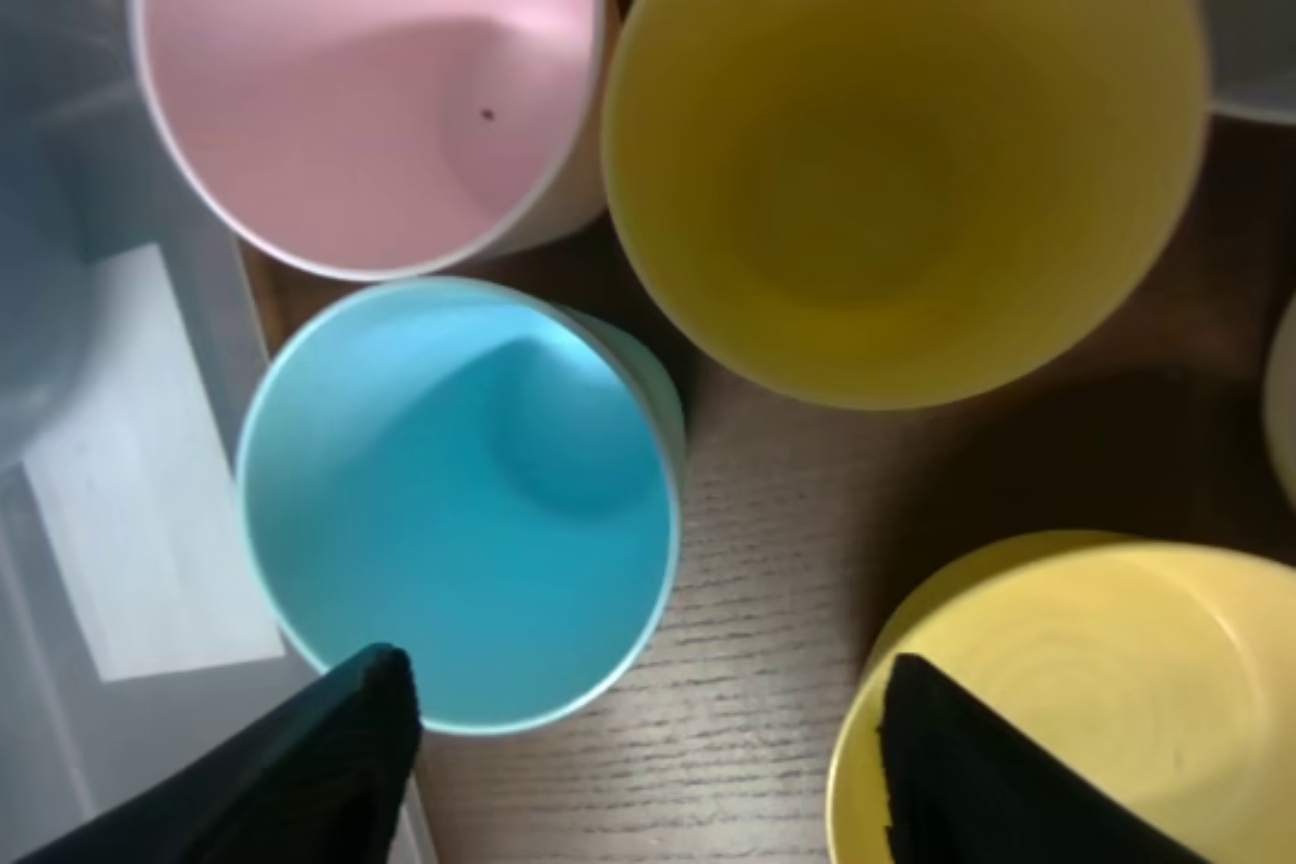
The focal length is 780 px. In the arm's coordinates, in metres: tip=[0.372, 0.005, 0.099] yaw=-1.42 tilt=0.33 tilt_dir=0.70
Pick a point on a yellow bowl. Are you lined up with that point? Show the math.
Yellow bowl: at (1203, 675)
Going straight down, the gripper lands at: (671, 620)
Error right in the image ≈ 0.118 m
Error up in the image ≈ -0.037 m
Image right, in the arm's axes = (cos(yaw), sin(yaw)) = (cos(-1.42), sin(-1.42)) = (0.150, -0.989)
Image up, in the arm's axes = (-sin(yaw), cos(yaw)) = (0.989, 0.150)
Move = error right × image right + error up × image up = 0.118 × (0.150, -0.989) + (-0.037) × (0.989, 0.150) = (-0.019, -0.122) m
Target = tip + move = (0.372, 0.005) + (-0.019, -0.122) = (0.353, -0.117) m
Length of the move = √((-0.019)² + (-0.122)²) = 0.123 m
Lined up (within 0.02 m)? 0.123 ≥ 0.02, so no
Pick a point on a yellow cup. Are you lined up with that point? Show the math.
Yellow cup: at (898, 166)
Going straight down, the gripper lands at: (671, 620)
Error right in the image ≈ 0.041 m
Error up in the image ≈ 0.082 m
Image right, in the arm's axes = (cos(yaw), sin(yaw)) = (cos(-1.42), sin(-1.42)) = (0.150, -0.989)
Image up, in the arm's axes = (-sin(yaw), cos(yaw)) = (0.989, 0.150)
Move = error right × image right + error up × image up = 0.041 × (0.150, -0.989) + 0.082 × (0.989, 0.150) = (0.087, -0.028) m
Target = tip + move = (0.372, 0.005) + (0.087, -0.028) = (0.459, -0.023) m
Length of the move = √(0.087² + (-0.028)²) = 0.091 m
Lined up (within 0.02 m)? 0.091 ≥ 0.02, so no
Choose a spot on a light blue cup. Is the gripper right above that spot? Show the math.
Light blue cup: at (462, 440)
Going straight down, the gripper lands at: (671, 620)
Error right in the image ≈ -0.062 m
Error up in the image ≈ 0.017 m
Image right, in the arm's axes = (cos(yaw), sin(yaw)) = (cos(-1.42), sin(-1.42)) = (0.150, -0.989)
Image up, in the arm's axes = (-sin(yaw), cos(yaw)) = (0.989, 0.150)
Move = error right × image right + error up × image up = -0.062 × (0.150, -0.989) + 0.017 × (0.989, 0.150) = (0.008, 0.064) m
Target = tip + move = (0.372, 0.005) + (0.008, 0.064) = (0.380, 0.069) m
Length of the move = √(0.008² + 0.064²) = 0.064 m
Lined up (within 0.02 m)? 0.064 ≥ 0.02, so no
